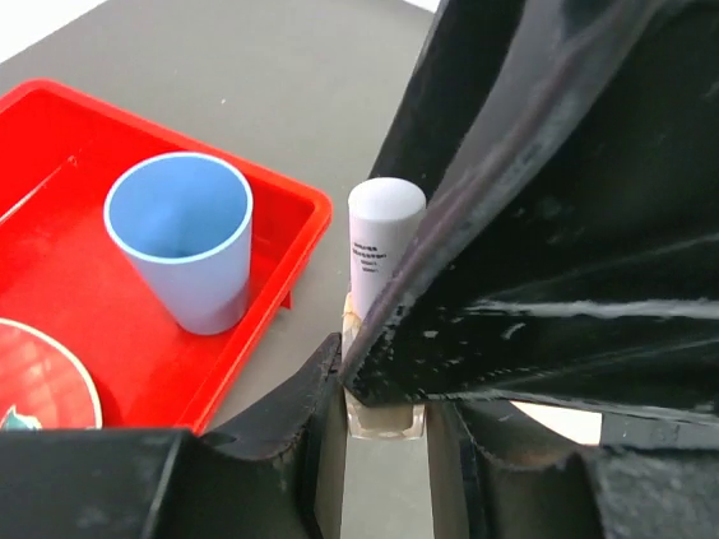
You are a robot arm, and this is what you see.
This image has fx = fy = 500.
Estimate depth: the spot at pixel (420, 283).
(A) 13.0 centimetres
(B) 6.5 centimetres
B
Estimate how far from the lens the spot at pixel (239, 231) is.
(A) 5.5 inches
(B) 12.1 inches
B
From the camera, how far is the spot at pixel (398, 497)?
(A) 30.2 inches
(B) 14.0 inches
B
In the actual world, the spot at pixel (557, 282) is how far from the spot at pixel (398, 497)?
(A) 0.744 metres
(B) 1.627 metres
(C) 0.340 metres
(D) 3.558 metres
C
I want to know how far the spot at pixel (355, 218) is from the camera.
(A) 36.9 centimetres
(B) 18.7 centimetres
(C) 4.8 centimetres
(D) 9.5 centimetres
D
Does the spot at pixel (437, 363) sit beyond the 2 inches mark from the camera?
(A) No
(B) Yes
B
